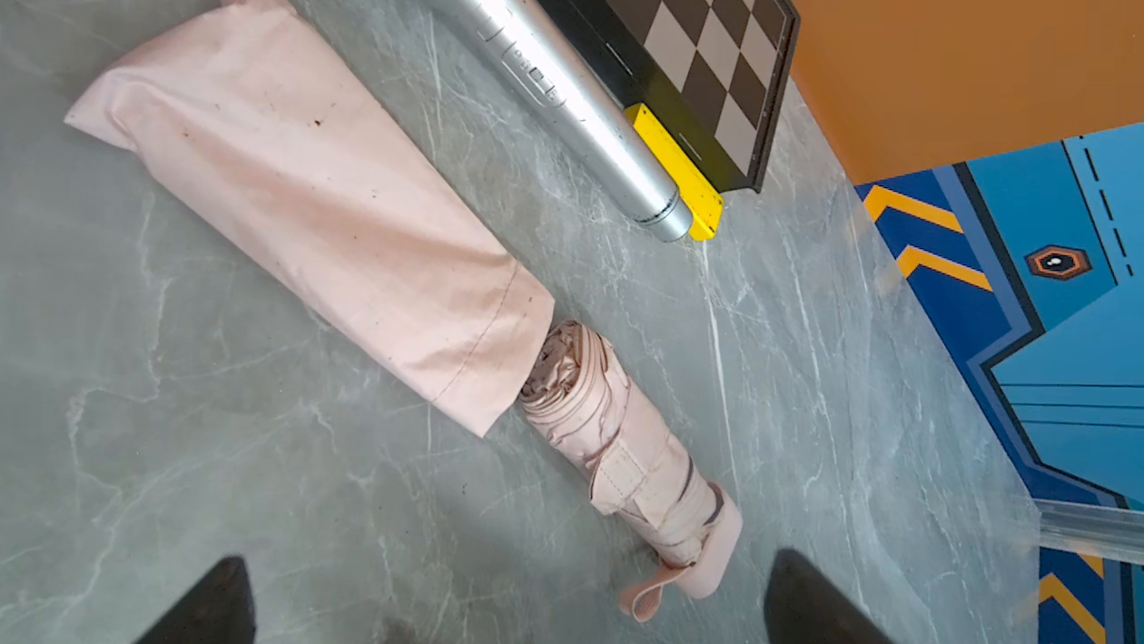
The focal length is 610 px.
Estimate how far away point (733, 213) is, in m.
0.43
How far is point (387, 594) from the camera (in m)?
0.24
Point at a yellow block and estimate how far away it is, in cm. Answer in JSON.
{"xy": [700, 195], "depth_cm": 38.5}
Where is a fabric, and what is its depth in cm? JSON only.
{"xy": [252, 123], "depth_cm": 21.2}
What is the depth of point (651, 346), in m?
0.36
